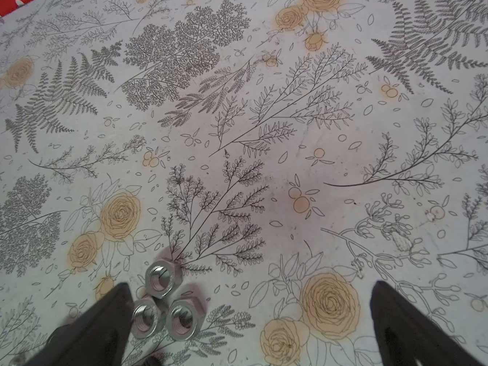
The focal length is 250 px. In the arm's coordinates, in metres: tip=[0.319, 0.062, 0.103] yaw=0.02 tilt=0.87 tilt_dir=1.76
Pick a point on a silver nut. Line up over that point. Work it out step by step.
Silver nut: at (187, 312)
Going straight down, the gripper lands at: (277, 284)
Offset right in the picture ≈ -0.066 m
Offset up in the picture ≈ -0.020 m
Picture right, in the arm's axes = (cos(yaw), sin(yaw)) = (cos(0.02), sin(0.02)) = (1.000, 0.020)
Picture up, in the arm's axes = (-sin(yaw), cos(yaw)) = (-0.020, 1.000)
Move = offset right × picture right + offset up × picture up = -0.066 × (1.000, 0.020) + (-0.020) × (-0.020, 1.000) = (-0.066, -0.021) m
New position = tip + move = (0.319, 0.062) + (-0.066, -0.021) = (0.253, 0.041) m
Length of the move = √((-0.066)² + (-0.021)²) = 0.069 m
Lined up already (within 0.02 m)? 0.069 ≥ 0.02, so no
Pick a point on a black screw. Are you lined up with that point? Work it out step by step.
Black screw: at (152, 364)
Going straight down, the gripper lands at: (277, 284)
Offset right in the picture ≈ -0.087 m
Offset up in the picture ≈ -0.049 m
Picture right, in the arm's axes = (cos(yaw), sin(yaw)) = (cos(0.02), sin(0.02)) = (1.000, 0.020)
Picture up, in the arm's axes = (-sin(yaw), cos(yaw)) = (-0.020, 1.000)
Move = offset right × picture right + offset up × picture up = -0.087 × (1.000, 0.020) + (-0.049) × (-0.020, 1.000) = (-0.086, -0.051) m
New position = tip + move = (0.319, 0.062) + (-0.086, -0.051) = (0.233, 0.011) m
Length of the move = √((-0.086)² + (-0.051)²) = 0.100 m
Lined up (within 0.02 m)? 0.100 ≥ 0.02, so no
